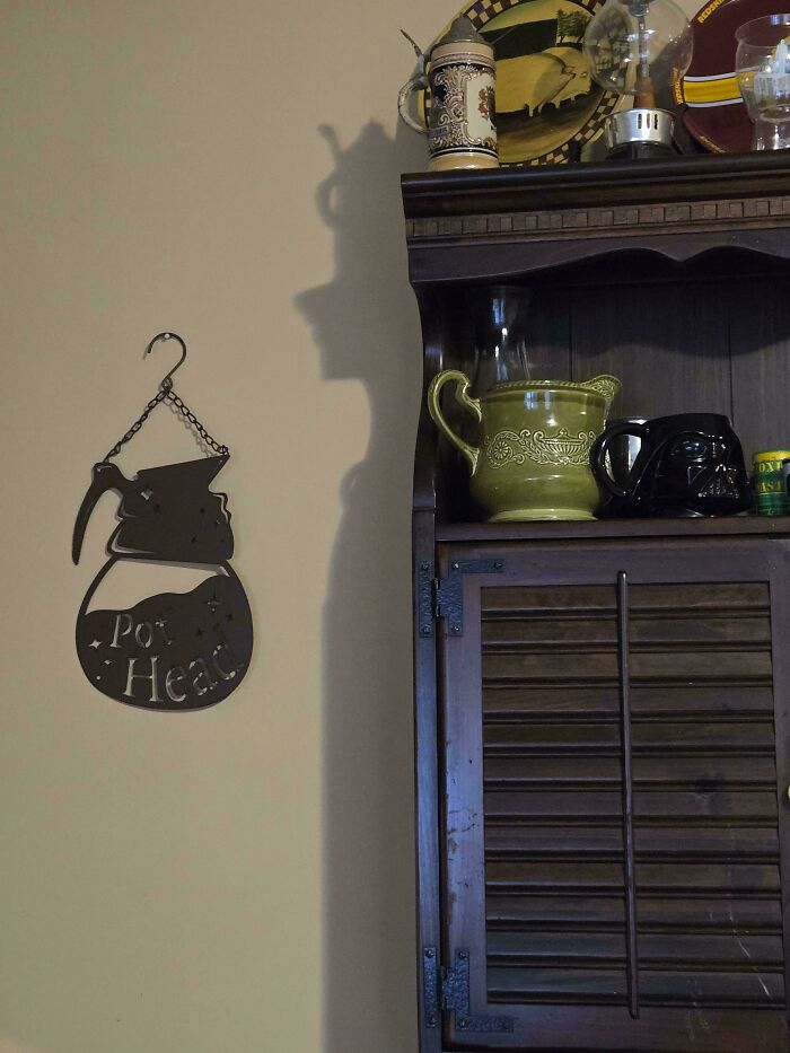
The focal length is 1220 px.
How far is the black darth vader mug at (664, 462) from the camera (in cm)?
147.3
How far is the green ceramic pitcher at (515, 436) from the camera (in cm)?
148.9
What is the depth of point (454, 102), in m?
1.517
